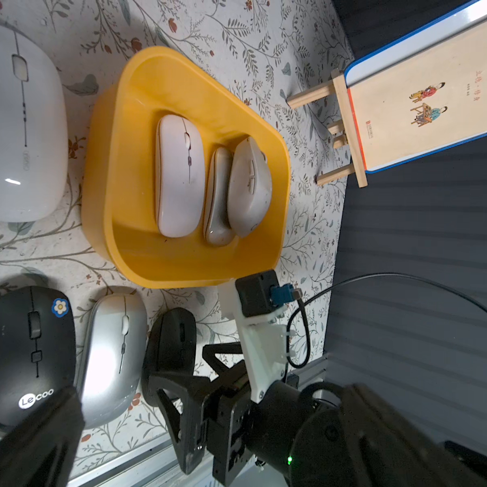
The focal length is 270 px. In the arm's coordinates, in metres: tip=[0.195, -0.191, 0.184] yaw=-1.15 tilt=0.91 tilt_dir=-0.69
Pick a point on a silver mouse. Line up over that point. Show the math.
Silver mouse: at (114, 350)
Where the gripper would land: (50, 303)
Offset right in the picture ≈ 0.044 m
Offset up in the picture ≈ -0.047 m
Picture right, in the arm's axes = (cos(yaw), sin(yaw)) = (cos(-1.15), sin(-1.15)) = (0.408, -0.913)
Picture up, in the arm's axes = (-sin(yaw), cos(yaw)) = (0.913, 0.408)
Move = offset right × picture right + offset up × picture up = 0.044 × (0.408, -0.913) + (-0.047) × (0.913, 0.408) = (-0.025, -0.059) m
Target = tip + move = (0.195, -0.191) + (-0.025, -0.059) = (0.170, -0.250) m
Distance to move = √((-0.025)² + (-0.059)²) = 0.064 m
Lined up to begin with (within 0.02 m)? 0.064 ≥ 0.02, so no
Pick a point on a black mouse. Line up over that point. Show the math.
Black mouse: at (27, 333)
Where the gripper would land: (50, 303)
Offset right in the picture ≈ -0.016 m
Offset up in the picture ≈ -0.014 m
Picture right, in the arm's axes = (cos(yaw), sin(yaw)) = (cos(-1.15), sin(-1.15)) = (0.408, -0.913)
Picture up, in the arm's axes = (-sin(yaw), cos(yaw)) = (0.913, 0.408)
Move = offset right × picture right + offset up × picture up = -0.016 × (0.408, -0.913) + (-0.014) × (0.913, 0.408) = (-0.019, 0.009) m
Target = tip + move = (0.195, -0.191) + (-0.019, 0.009) = (0.176, -0.182) m
Distance to move = √((-0.019)² + 0.009²) = 0.021 m
Lined up to begin with (within 0.02 m)? 0.021 ≥ 0.02, so no
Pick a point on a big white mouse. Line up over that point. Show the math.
Big white mouse: at (8, 85)
Where the gripper would land: (50, 303)
Offset right in the picture ≈ -0.018 m
Offset up in the picture ≈ 0.129 m
Picture right, in the arm's axes = (cos(yaw), sin(yaw)) = (cos(-1.15), sin(-1.15)) = (0.408, -0.913)
Picture up, in the arm's axes = (-sin(yaw), cos(yaw)) = (0.913, 0.408)
Move = offset right × picture right + offset up × picture up = -0.018 × (0.408, -0.913) + 0.129 × (0.913, 0.408) = (0.110, 0.069) m
Target = tip + move = (0.195, -0.191) + (0.110, 0.069) = (0.305, -0.122) m
Distance to move = √(0.110² + 0.069²) = 0.130 m
Lined up to begin with (within 0.02 m)? 0.130 ≥ 0.02, so no
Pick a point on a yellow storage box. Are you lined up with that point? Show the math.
Yellow storage box: at (162, 85)
Where the gripper would land: (50, 303)
Offset right in the picture ≈ 0.091 m
Offset up in the picture ≈ 0.159 m
Picture right, in the arm's axes = (cos(yaw), sin(yaw)) = (cos(-1.15), sin(-1.15)) = (0.408, -0.913)
Picture up, in the arm's axes = (-sin(yaw), cos(yaw)) = (0.913, 0.408)
Move = offset right × picture right + offset up × picture up = 0.091 × (0.408, -0.913) + 0.159 × (0.913, 0.408) = (0.182, -0.018) m
Target = tip + move = (0.195, -0.191) + (0.182, -0.018) = (0.377, -0.209) m
Distance to move = √(0.182² + (-0.018)²) = 0.183 m
Lined up (within 0.02 m)? 0.183 ≥ 0.02, so no
